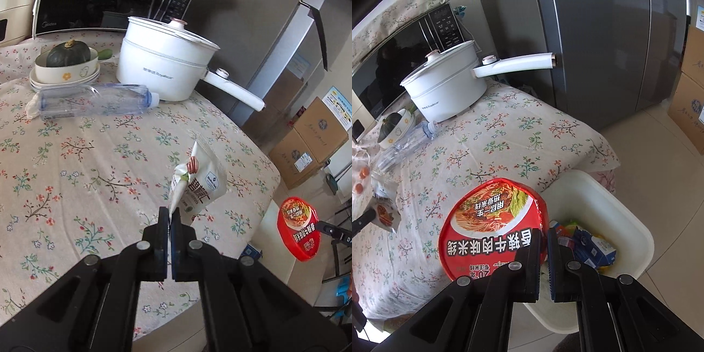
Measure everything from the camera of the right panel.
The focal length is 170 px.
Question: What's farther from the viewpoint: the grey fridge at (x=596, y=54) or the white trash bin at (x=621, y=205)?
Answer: The grey fridge.

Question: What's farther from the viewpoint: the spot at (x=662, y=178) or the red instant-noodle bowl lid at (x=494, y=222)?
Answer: The spot at (x=662, y=178).

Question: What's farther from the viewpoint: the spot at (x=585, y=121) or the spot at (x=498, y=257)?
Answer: The spot at (x=585, y=121).

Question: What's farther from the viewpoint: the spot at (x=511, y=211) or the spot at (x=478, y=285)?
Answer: The spot at (x=511, y=211).

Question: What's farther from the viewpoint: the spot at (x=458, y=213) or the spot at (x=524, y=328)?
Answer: The spot at (x=524, y=328).

